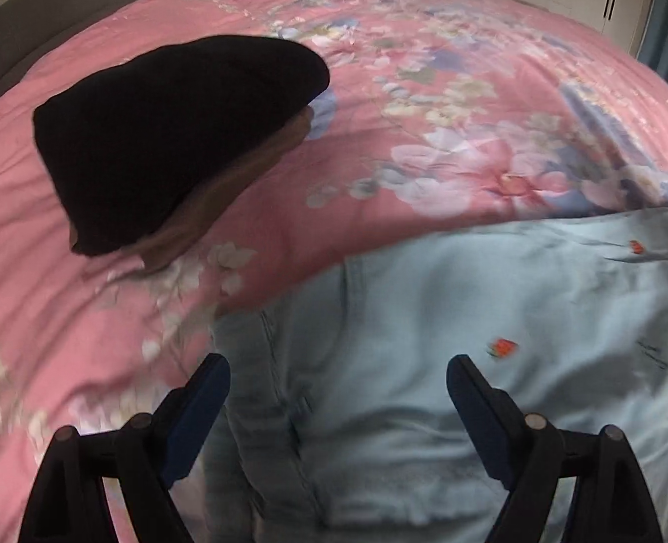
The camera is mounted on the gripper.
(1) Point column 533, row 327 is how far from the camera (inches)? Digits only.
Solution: 6.3
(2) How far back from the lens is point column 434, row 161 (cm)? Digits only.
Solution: 23.1
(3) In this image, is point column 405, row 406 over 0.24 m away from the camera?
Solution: Nope.
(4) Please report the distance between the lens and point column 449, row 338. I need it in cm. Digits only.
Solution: 16.2
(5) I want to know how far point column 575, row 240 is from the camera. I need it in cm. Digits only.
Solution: 18.6
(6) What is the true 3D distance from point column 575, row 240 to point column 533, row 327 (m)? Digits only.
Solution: 0.094
